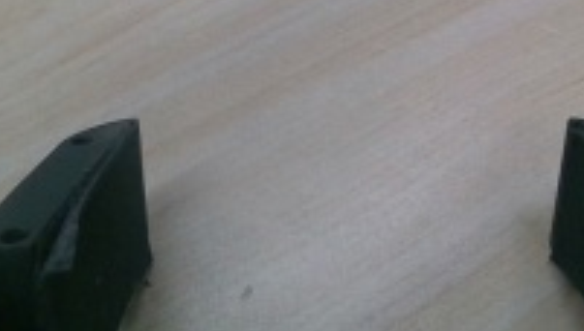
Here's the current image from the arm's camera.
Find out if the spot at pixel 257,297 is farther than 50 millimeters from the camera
Yes.

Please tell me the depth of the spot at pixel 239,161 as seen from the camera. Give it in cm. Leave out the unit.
12.9

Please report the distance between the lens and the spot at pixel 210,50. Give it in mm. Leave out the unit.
139

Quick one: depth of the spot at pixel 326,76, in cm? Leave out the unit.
13.7

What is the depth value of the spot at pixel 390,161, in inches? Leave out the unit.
5.1

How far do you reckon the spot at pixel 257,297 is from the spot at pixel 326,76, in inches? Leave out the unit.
2.0

